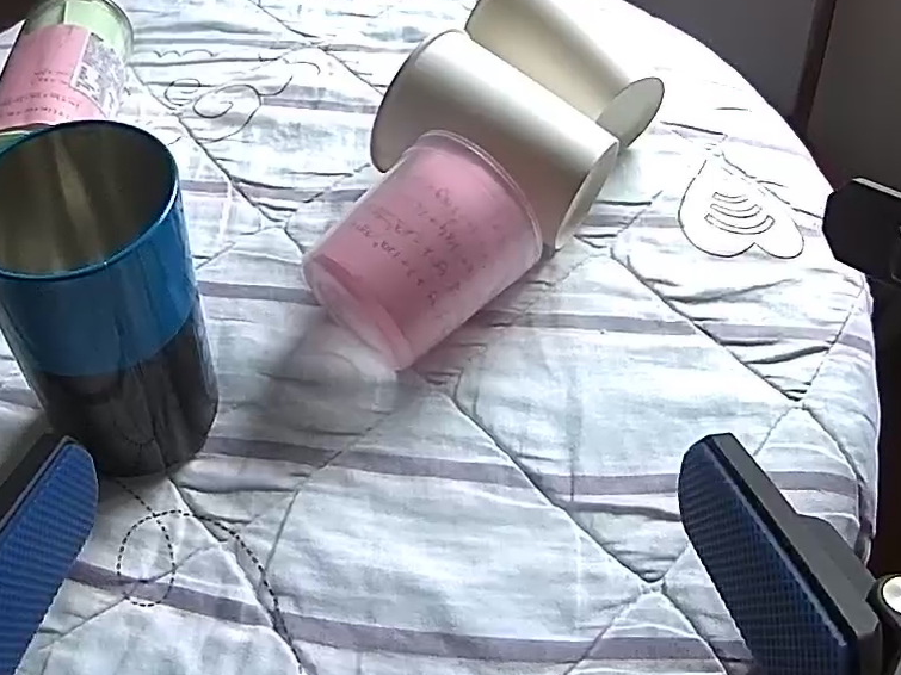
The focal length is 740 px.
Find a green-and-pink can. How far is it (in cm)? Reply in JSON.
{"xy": [71, 53], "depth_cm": 32.5}
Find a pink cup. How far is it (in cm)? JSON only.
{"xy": [442, 236], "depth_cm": 24.7}
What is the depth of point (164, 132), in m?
0.369
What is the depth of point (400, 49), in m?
0.417
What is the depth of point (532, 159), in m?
0.275
